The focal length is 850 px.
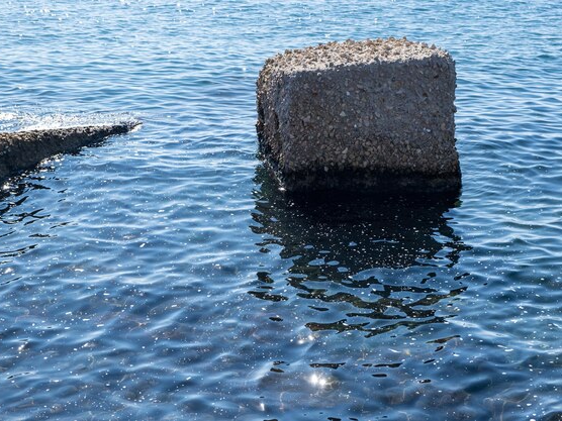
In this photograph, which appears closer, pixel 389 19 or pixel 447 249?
pixel 447 249

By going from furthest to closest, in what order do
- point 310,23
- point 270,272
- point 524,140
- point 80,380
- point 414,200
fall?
point 310,23 → point 524,140 → point 414,200 → point 270,272 → point 80,380

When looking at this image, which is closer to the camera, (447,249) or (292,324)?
(292,324)

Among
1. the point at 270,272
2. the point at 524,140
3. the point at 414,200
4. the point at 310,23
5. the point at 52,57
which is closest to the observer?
the point at 270,272

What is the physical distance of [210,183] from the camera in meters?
15.9

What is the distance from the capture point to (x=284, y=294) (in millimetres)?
11752

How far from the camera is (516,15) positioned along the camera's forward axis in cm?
3412

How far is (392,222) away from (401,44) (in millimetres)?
3773

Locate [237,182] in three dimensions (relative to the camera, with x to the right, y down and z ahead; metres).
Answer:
(-0.82, -0.53, 15.98)

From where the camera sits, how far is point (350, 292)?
38.7 ft

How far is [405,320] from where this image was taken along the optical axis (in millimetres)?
11053

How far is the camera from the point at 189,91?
2306cm

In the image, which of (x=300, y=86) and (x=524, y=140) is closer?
(x=300, y=86)

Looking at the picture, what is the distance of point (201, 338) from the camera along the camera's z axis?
10605mm

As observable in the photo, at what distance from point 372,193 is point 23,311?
641 cm

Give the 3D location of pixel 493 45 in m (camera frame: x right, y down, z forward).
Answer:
(7.08, -5.49, 28.55)

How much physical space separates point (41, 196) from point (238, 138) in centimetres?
489

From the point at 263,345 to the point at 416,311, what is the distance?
2196 millimetres

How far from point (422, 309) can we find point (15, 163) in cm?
873

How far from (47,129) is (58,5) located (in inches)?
878

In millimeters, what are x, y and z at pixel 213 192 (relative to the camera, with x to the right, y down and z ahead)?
(-1220, -330, 15501)

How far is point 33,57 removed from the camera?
27150mm

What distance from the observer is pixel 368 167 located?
14747 millimetres
